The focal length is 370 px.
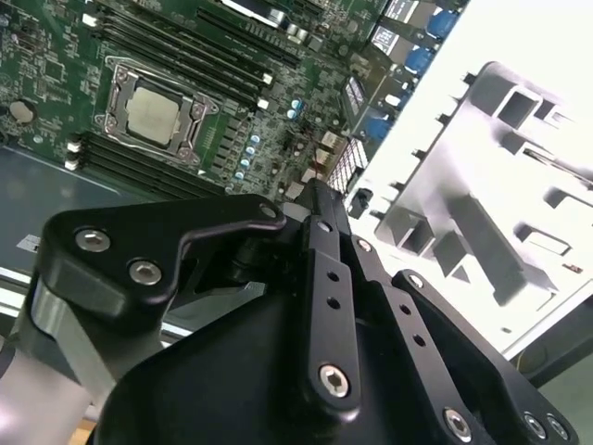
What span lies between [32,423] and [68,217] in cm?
41.9

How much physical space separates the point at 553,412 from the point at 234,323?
0.255 feet

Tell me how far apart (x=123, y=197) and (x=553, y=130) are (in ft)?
1.387

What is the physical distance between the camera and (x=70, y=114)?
339 mm

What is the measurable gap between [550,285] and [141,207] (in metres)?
0.452

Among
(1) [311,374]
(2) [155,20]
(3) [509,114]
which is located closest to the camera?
(1) [311,374]

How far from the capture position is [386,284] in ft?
0.369

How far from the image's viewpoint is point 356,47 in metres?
0.300

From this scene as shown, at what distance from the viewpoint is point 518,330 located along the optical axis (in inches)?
19.46

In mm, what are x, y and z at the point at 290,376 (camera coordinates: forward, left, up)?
(67, 1, -29)

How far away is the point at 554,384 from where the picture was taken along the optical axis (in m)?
1.824

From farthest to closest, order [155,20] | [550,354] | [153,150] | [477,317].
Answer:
1. [550,354]
2. [477,317]
3. [153,150]
4. [155,20]

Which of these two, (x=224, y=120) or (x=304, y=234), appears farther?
(x=224, y=120)

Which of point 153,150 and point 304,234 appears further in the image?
point 153,150

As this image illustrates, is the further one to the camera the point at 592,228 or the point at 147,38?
the point at 592,228

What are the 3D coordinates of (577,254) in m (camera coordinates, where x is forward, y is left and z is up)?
(0.423, -0.330, -0.041)

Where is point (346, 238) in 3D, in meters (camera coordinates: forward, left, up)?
(0.130, -0.018, -0.007)

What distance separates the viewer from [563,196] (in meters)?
0.368

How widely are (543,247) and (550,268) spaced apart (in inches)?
1.89

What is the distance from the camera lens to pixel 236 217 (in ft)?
0.342

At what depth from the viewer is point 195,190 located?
37.4cm

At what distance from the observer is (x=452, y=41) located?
0.160 m

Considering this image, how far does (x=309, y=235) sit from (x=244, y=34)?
246 mm
